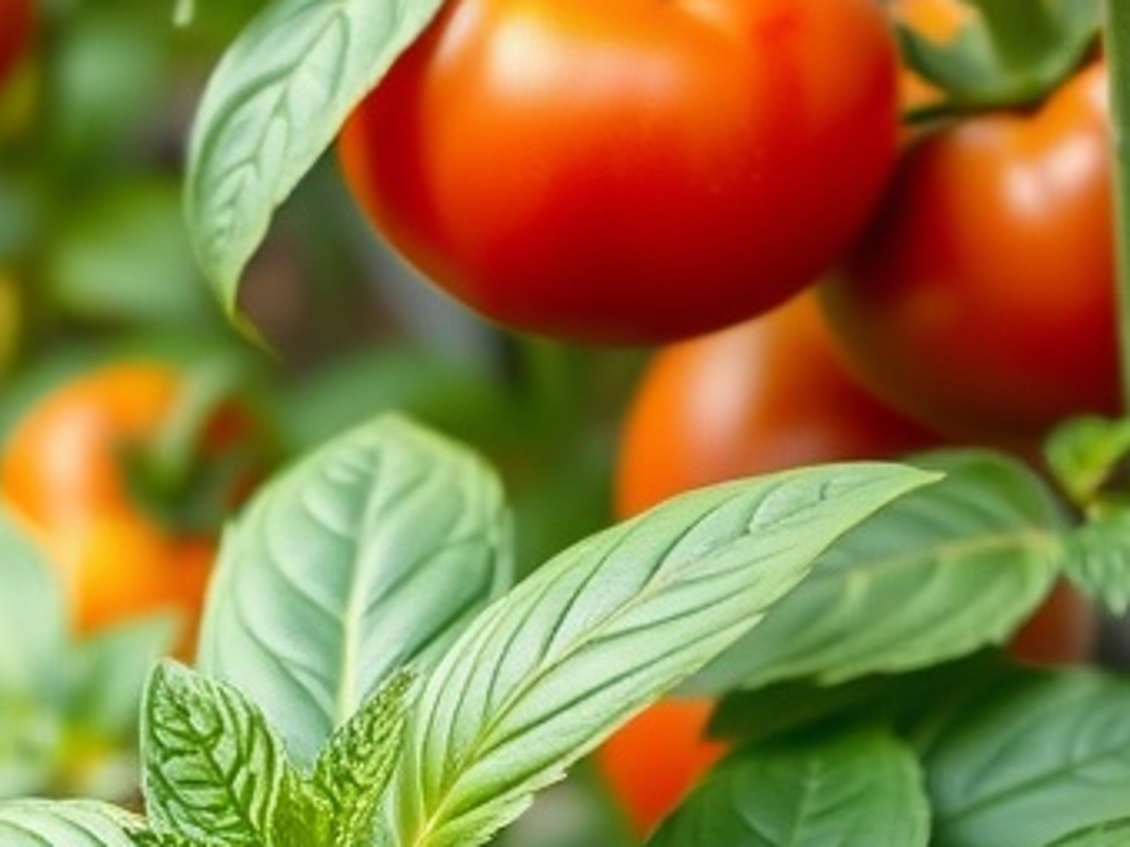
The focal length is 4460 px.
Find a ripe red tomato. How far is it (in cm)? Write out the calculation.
Location: (635, 128)
Opposite edges: (355, 185), (891, 75)
Size in the image = √((891 − 355)² + (185 − 75)²) = 547 px
Physical size ≈ 7.8 cm
Depth = focal length × physical size ÷ size in the image = 4460 × 7.8 ÷ 547 = 63.6 cm
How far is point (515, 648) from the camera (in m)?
0.578
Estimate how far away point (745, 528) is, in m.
0.564
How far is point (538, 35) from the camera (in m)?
0.627
